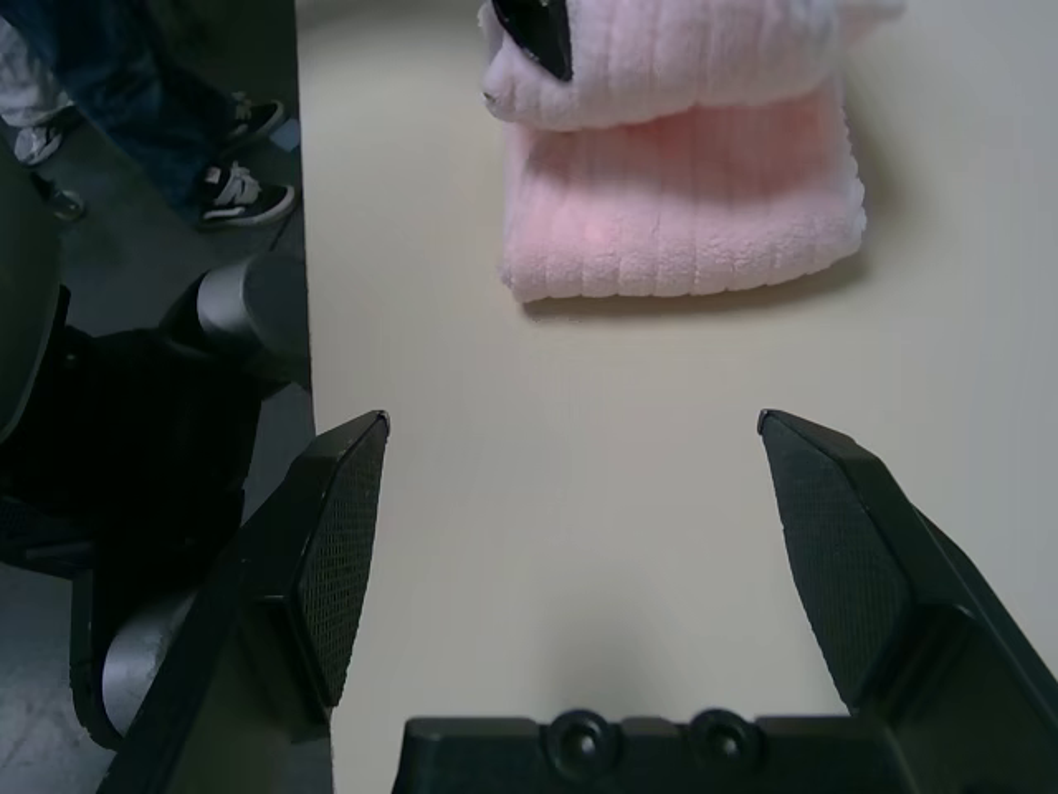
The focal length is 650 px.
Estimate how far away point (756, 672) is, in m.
0.188
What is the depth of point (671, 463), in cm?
21.8
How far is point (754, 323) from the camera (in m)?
0.234
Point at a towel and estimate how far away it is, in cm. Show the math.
Location: (658, 182)
Edge pixels: (509, 153), (849, 138)
Apparent span = √((849 − 509)² + (153 − 138)²) = 340 px
Physical span ≈ 13.0 cm
Distance = focal length × physical span ÷ apparent span = 650 × 13.0 ÷ 340 = 24.9 cm
